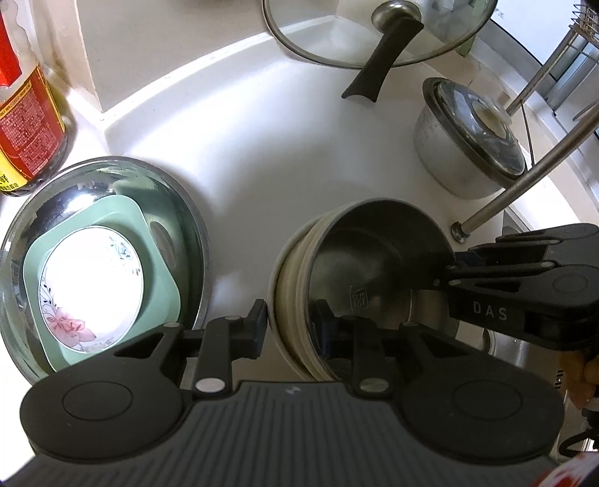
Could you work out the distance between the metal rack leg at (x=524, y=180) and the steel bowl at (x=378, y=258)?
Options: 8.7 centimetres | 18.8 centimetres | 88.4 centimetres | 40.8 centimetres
18.8 centimetres
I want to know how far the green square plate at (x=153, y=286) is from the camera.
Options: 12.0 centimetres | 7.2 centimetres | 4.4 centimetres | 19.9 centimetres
19.9 centimetres
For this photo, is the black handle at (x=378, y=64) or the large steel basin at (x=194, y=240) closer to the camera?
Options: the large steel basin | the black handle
the large steel basin
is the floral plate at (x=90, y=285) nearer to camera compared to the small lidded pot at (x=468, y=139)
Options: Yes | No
Yes
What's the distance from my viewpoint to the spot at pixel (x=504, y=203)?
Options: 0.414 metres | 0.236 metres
0.236 metres
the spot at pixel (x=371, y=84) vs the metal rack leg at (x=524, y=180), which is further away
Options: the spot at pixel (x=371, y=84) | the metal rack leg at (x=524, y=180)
the spot at pixel (x=371, y=84)
